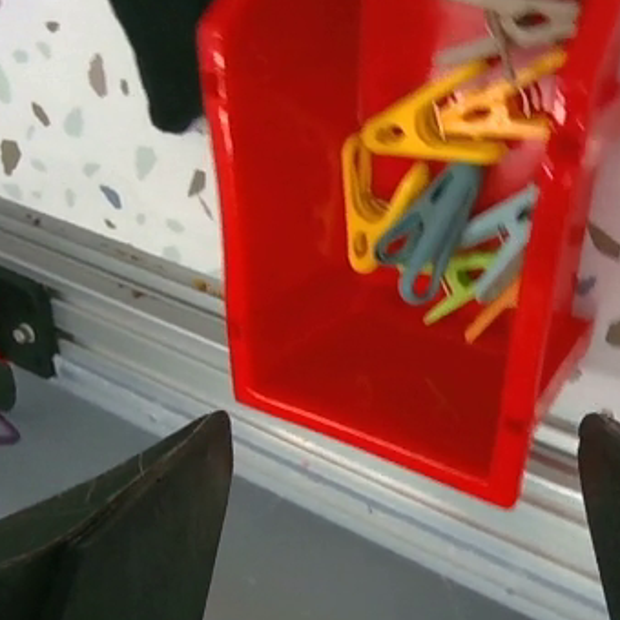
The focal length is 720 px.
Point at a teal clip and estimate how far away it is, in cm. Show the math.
Location: (422, 239)
Edge pixels: (399, 287), (451, 164)
Size in the image = √((451 − 399)² + (287 − 164)²) = 134 px
Physical size ≈ 5.0 cm
Depth = focal length × physical size / size in the image = 720 × 5.0 / 134 = 26.9 cm
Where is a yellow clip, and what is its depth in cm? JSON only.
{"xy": [405, 130], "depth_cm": 26.5}
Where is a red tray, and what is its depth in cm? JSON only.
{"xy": [325, 28], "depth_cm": 25.2}
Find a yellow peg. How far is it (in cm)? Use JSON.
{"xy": [475, 115], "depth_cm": 25.7}
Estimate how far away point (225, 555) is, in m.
0.478
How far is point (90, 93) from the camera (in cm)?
35.7
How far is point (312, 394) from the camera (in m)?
0.275
